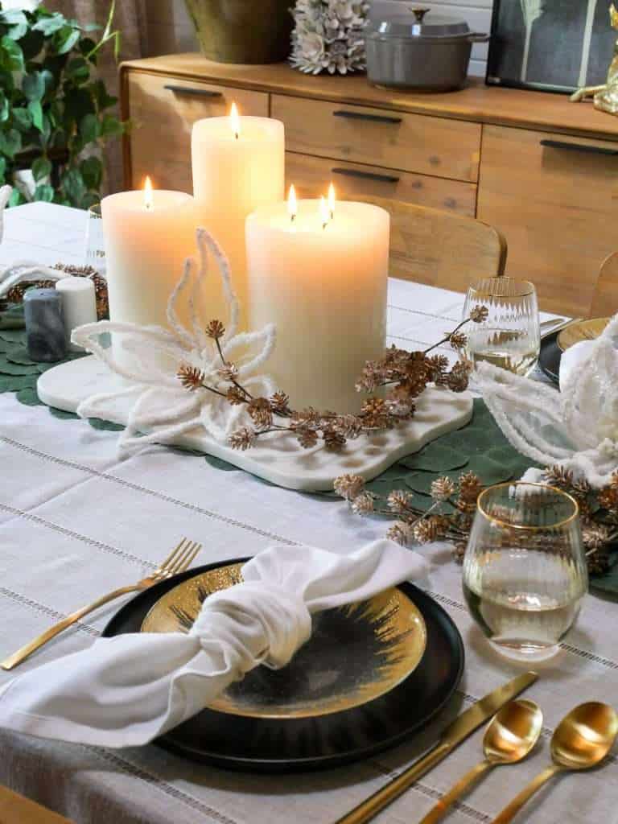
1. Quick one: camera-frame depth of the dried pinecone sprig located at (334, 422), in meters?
Approximately 1.765 m.
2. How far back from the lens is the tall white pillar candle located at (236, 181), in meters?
Approximately 1.863 m.
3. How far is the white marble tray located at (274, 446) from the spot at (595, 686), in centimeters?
Approximately 48.5 cm.
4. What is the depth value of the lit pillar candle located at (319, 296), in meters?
Approximately 1.777 m.
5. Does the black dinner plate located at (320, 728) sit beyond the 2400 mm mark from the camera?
No.
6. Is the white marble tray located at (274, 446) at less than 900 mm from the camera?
No.
